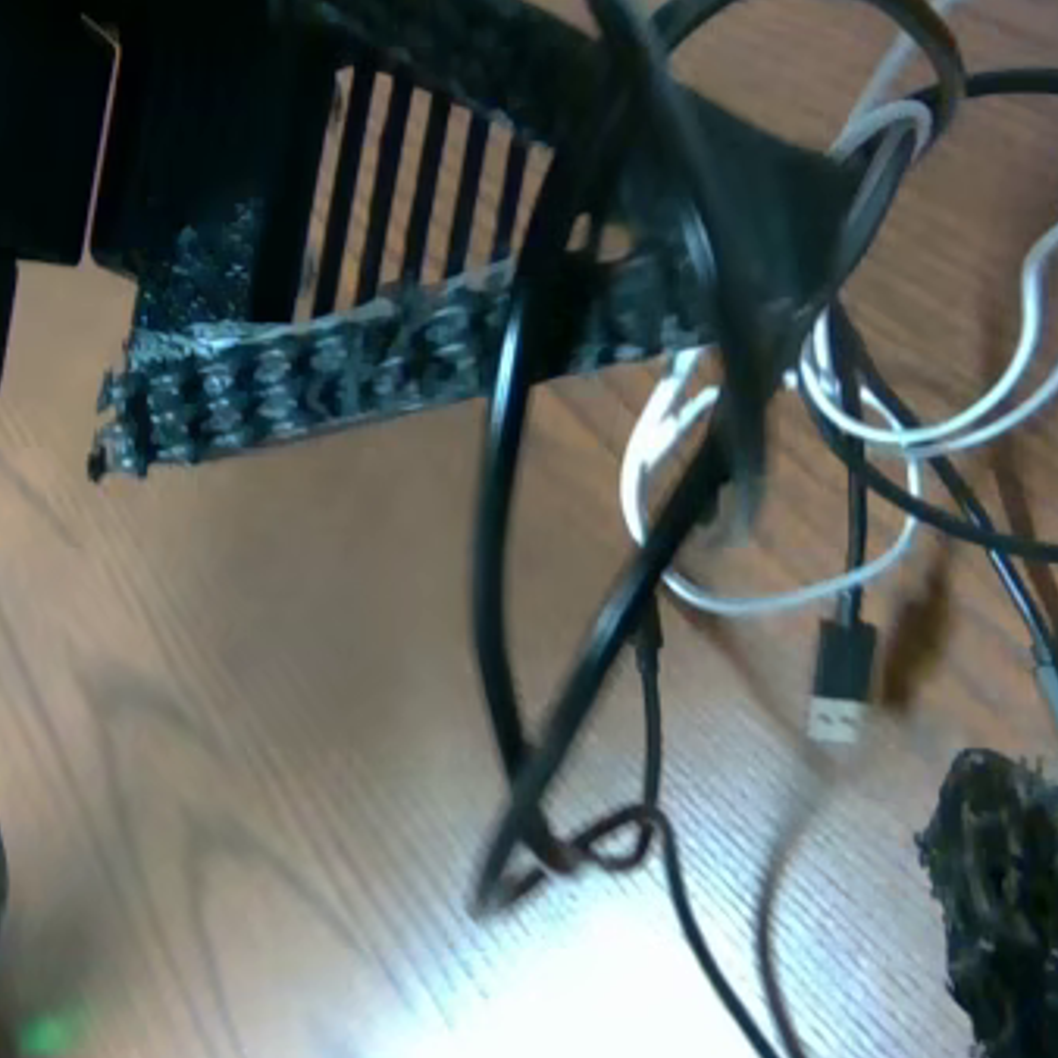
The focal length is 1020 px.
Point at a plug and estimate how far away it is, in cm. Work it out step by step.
Position in the image: (846, 640)
Opposite edges: (834, 744), (849, 623)
Span in pixels = √((849 − 834)² + (744 − 623)²) = 122 px
Physical span ≈ 3.5 cm
Distance = focal length × physical span / span in pixels = 1020 × 3.5 / 122 = 29.3 cm
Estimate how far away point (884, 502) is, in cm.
30.1
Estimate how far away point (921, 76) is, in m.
0.323
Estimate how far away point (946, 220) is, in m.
0.308
